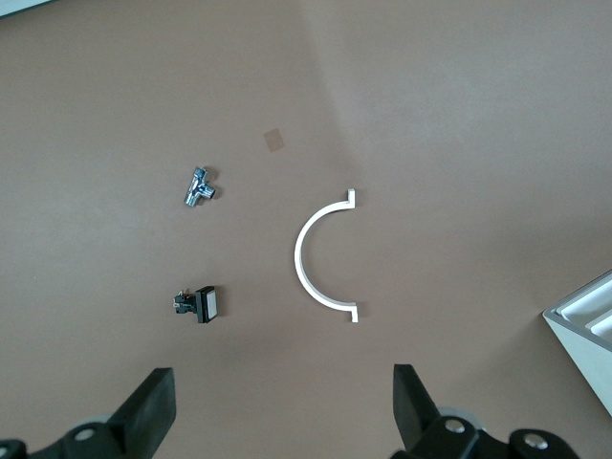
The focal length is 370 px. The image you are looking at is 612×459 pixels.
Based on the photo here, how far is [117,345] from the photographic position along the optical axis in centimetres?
60.0

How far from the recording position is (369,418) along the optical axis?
59.2 centimetres

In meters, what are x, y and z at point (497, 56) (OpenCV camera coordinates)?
(0.272, -0.254, 0.529)

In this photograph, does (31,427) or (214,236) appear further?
(31,427)

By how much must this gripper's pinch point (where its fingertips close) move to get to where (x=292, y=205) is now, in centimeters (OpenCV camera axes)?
(-1.5, -10.6, 40.0)

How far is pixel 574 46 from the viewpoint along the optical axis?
0.522 meters

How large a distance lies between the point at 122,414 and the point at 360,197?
476 mm

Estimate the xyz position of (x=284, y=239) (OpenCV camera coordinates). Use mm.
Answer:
(-38, 9, 570)

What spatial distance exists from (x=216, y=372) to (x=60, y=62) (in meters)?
0.536

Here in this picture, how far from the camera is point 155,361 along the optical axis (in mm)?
600

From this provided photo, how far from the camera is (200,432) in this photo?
23.94 inches

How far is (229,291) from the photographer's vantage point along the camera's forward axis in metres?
0.582

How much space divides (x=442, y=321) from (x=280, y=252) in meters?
0.271

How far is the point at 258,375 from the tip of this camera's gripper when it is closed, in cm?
46.5

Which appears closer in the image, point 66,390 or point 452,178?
point 452,178

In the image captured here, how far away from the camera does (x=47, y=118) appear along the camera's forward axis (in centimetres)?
56.7

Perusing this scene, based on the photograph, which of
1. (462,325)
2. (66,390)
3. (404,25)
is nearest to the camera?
(404,25)

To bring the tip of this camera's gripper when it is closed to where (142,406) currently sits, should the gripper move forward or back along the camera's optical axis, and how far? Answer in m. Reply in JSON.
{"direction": "back", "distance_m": 0.043}

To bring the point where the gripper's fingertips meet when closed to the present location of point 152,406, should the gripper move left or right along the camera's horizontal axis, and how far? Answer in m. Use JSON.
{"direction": "left", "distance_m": 0.045}

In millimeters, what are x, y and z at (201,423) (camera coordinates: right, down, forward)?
(-177, 312, 606)

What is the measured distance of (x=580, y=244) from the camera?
0.549 meters

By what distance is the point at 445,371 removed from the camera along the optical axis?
578 mm

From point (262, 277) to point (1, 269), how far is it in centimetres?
42.6

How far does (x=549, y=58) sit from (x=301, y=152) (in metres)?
0.379

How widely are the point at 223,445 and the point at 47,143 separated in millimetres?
558

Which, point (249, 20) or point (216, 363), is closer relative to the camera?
point (249, 20)

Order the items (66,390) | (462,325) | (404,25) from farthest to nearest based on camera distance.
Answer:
(66,390) → (462,325) → (404,25)
